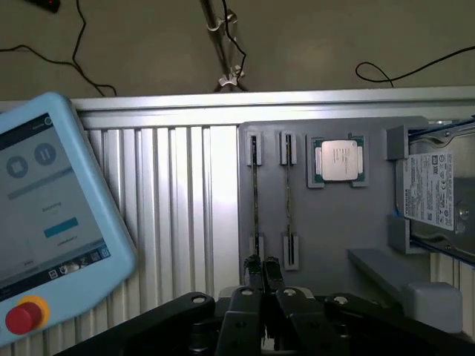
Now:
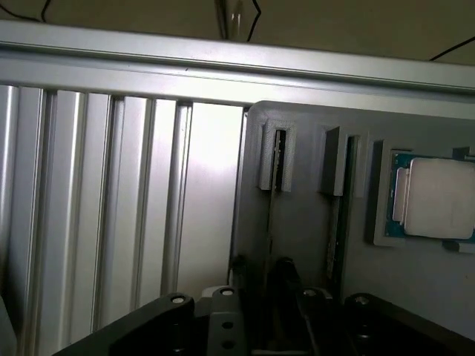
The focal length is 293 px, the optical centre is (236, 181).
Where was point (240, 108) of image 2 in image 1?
[235, 126]
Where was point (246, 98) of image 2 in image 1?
[237, 120]
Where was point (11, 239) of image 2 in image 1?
[125, 206]
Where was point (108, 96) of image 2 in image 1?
[167, 128]
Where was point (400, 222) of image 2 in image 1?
[320, 175]
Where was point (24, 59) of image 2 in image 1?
[123, 115]
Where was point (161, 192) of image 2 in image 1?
[198, 174]
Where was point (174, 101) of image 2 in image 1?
[200, 127]
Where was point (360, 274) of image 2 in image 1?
[306, 204]
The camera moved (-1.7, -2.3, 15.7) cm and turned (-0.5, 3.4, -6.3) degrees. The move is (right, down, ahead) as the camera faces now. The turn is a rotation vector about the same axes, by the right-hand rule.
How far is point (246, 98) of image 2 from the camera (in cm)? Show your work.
Match in image 1: (237, 120)
Lens distortion: small
Corrected for the turn = (237, 120) rotated by (0.5, -3.4, 6.3) degrees = (226, 117)
Parallax in x = 226 - 246 = -20 px
Pixels from centre = 226 - 236 = -10 px
Depth = (focal length * move right - pixels from centre * move ahead) / parallax = (293 * (-1.7) - (-10) * 15.7) / (-20) = (-498.1 - (-157)) / (-20) = -341.1 / (-20) = 17.1 cm
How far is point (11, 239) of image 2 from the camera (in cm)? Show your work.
Match in image 1: (125, 206)
Lens distortion: small
Corrected for the turn = (125, 206) rotated by (0.5, -3.4, 6.3) degrees = (103, 190)
Parallax in x = 103 - 11 = 92 px
Pixels from centre = 103 - 236 = -133 px
Depth = (focal length * move right - pixels from centre * move ahead) / parallax = (293 * (-1.7) - (-133) * 15.7) / 92 = (-498.1 - (-2088.1)) / 92 = 1590 / 92 = 17.3 cm
